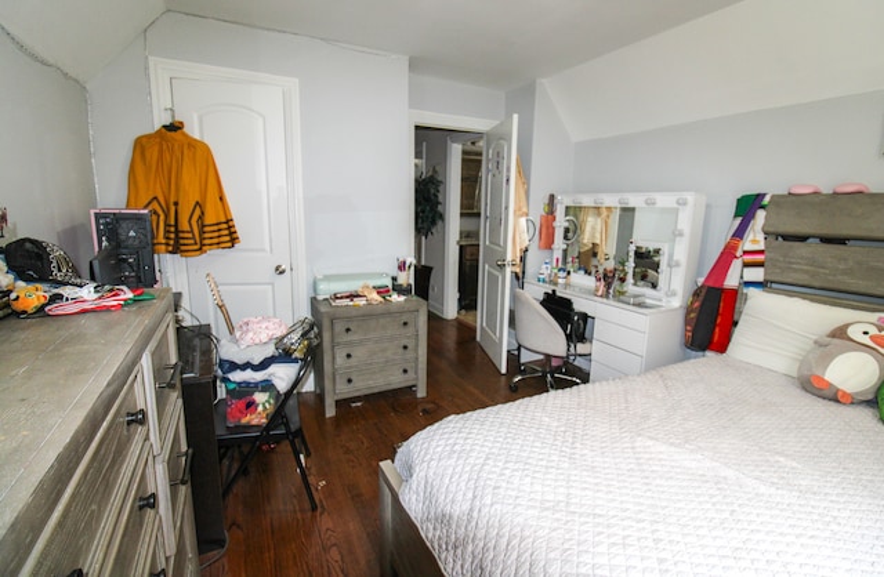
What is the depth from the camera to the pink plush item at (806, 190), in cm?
223.0
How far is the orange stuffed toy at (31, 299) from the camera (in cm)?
101.1
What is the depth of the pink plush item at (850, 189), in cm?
206.5
